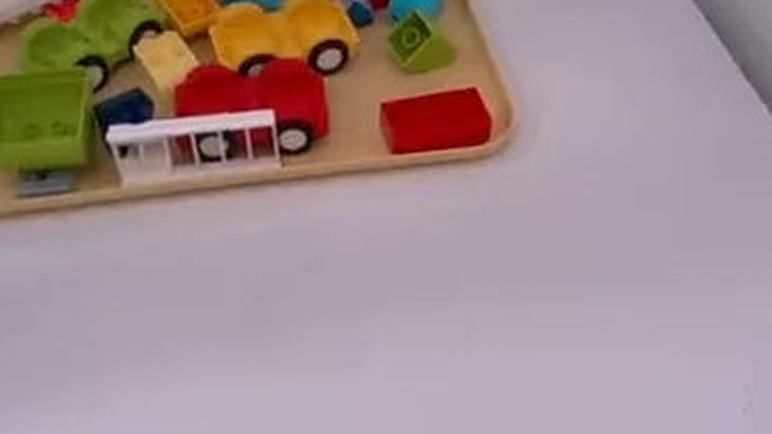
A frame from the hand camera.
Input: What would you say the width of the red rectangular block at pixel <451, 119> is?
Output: 37 millimetres
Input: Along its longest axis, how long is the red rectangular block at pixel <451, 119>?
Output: 65 millimetres
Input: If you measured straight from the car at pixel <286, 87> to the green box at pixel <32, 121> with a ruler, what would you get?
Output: 156 millimetres
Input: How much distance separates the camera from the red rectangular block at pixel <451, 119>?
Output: 515 millimetres
